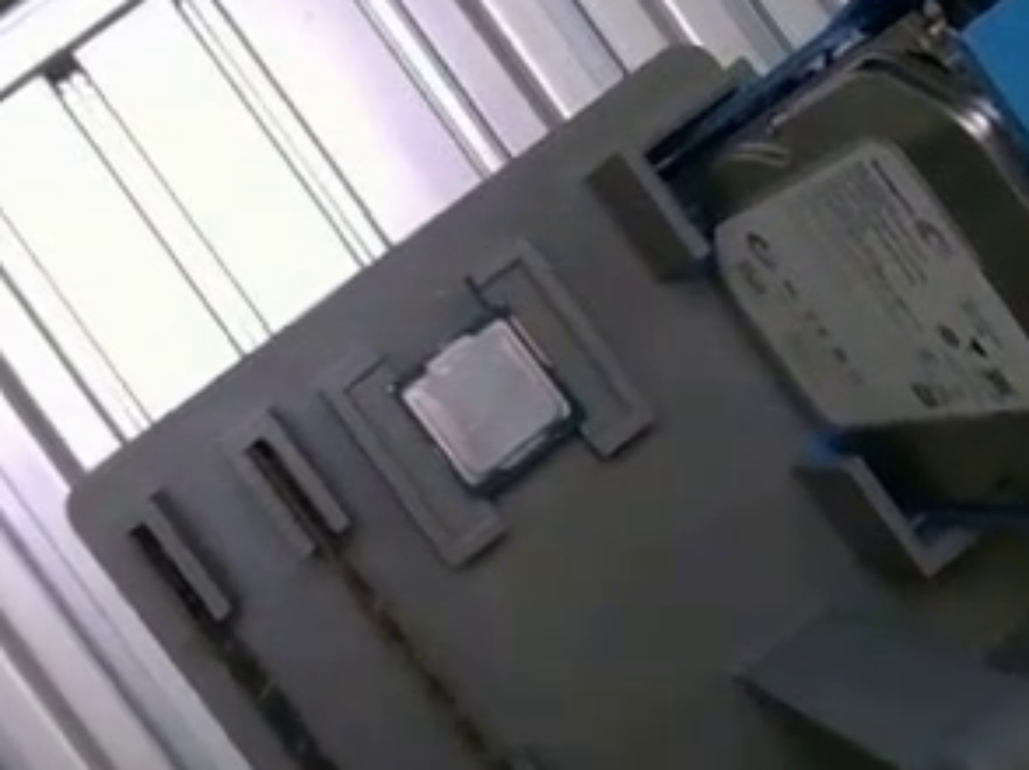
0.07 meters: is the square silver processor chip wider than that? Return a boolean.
False
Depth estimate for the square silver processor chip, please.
0.347 meters.
